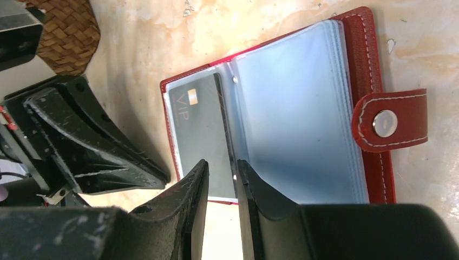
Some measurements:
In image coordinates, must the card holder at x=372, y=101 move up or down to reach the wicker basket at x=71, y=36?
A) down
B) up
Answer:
B) up
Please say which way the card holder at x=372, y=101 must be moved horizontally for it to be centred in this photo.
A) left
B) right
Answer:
A) left
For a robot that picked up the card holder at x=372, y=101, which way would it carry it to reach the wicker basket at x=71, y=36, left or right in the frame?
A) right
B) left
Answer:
B) left
